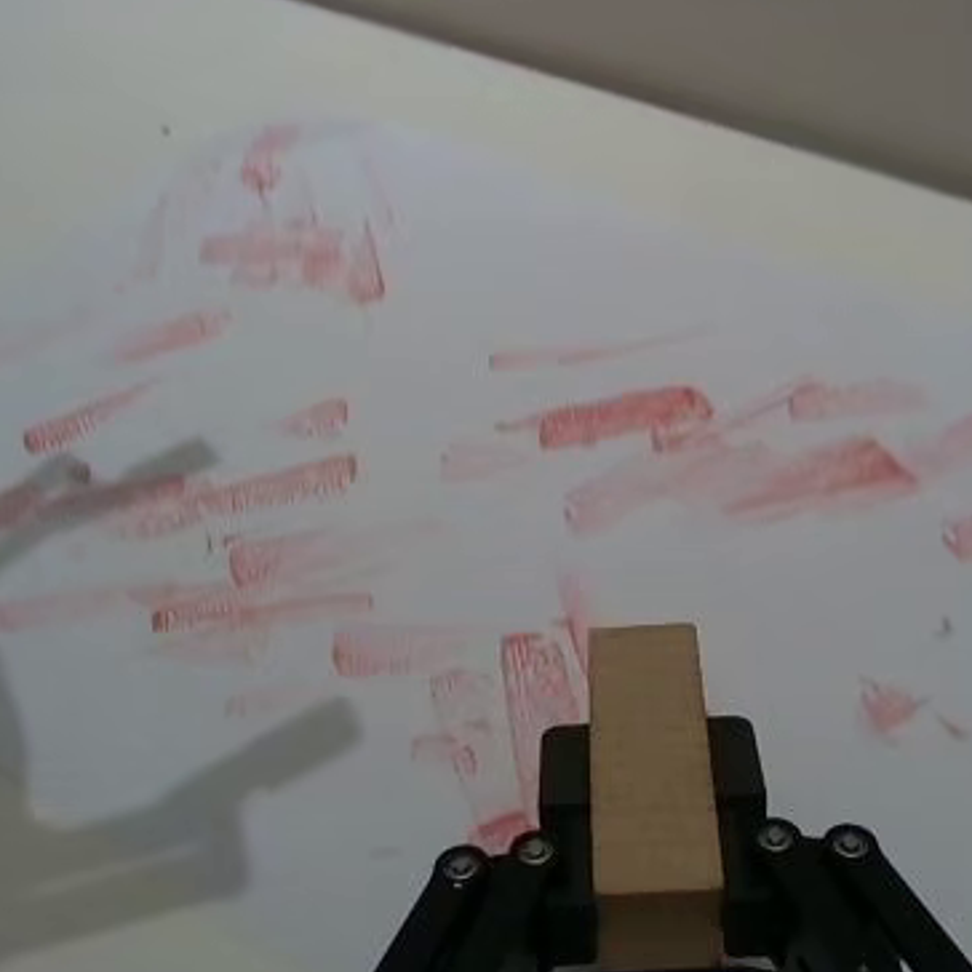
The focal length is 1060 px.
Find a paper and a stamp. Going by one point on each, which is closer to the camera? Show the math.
Paper: pixel (837, 594), depth ≈ 21.9 cm
Stamp: pixel (647, 754), depth ≈ 15.8 cm
Depths: 15.8 < 21.9
Answer: stamp
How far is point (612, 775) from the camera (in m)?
0.156
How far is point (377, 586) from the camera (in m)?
0.231
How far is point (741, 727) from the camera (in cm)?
16.5
